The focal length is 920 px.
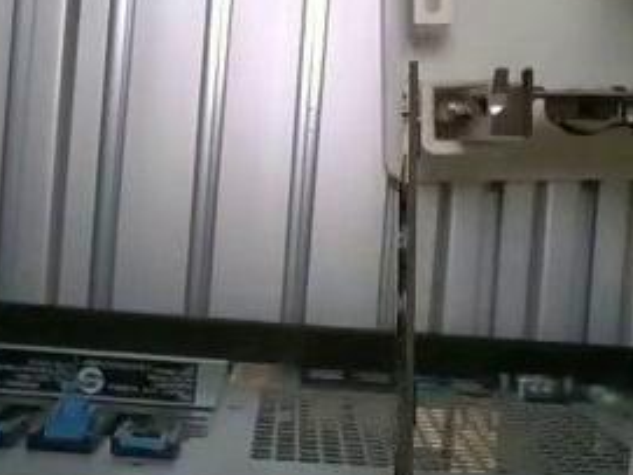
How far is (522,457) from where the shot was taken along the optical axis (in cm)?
25.6

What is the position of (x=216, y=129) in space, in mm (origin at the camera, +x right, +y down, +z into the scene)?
(-41, -44, 374)

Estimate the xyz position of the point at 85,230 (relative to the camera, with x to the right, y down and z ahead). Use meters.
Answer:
(-0.093, -0.003, 0.373)

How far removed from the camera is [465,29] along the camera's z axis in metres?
0.36

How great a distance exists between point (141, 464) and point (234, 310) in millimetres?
153

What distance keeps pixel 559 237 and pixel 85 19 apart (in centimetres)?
21.4

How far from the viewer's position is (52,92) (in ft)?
1.21

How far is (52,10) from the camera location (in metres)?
0.37

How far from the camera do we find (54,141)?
1.217 ft

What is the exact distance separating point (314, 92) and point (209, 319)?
0.10m

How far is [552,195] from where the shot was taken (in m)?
0.38

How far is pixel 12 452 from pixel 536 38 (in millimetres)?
250

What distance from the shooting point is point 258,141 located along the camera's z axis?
375mm

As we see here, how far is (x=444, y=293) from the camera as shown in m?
0.38

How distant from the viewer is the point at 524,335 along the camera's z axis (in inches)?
15.10

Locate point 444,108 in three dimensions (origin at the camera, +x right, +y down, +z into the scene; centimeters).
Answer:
(4.7, -4.7, 33.2)

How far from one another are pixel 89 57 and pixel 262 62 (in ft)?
0.23
